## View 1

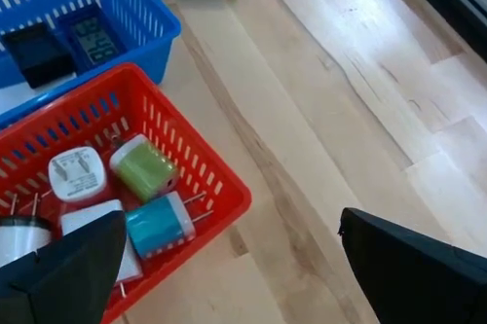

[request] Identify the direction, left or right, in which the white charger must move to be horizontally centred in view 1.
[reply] right
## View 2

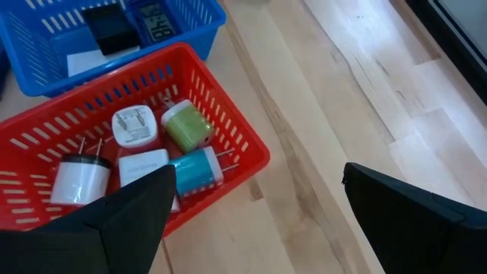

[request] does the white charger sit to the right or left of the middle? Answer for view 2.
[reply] left
